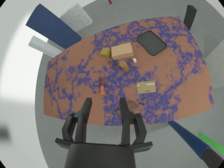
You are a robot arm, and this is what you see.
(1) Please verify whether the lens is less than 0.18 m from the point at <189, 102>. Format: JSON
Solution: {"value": false}
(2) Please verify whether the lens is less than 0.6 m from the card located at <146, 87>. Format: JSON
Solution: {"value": true}
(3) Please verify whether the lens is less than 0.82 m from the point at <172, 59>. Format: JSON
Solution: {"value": true}
